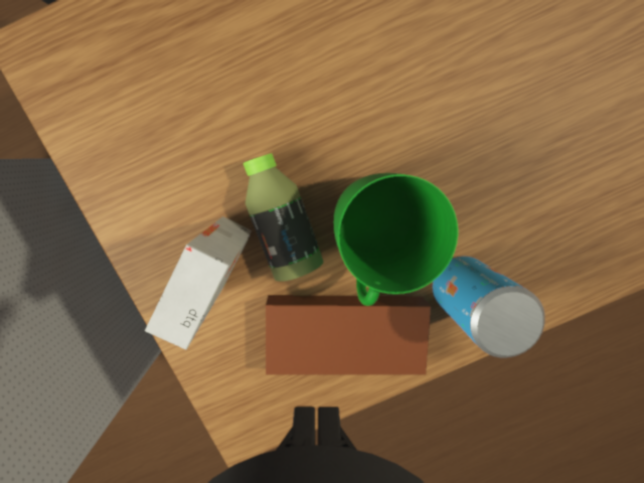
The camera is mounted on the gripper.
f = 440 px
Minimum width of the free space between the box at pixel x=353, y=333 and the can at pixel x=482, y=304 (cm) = 1.2
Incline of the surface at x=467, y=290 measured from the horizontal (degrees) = 90
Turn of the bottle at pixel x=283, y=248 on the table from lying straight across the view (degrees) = 71
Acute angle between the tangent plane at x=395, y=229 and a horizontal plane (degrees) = 0
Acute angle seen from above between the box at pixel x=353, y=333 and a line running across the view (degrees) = 1
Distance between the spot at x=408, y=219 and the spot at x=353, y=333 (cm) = 13.6
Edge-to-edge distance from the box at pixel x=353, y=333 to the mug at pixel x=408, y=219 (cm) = 2.2
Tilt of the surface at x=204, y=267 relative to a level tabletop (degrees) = 0
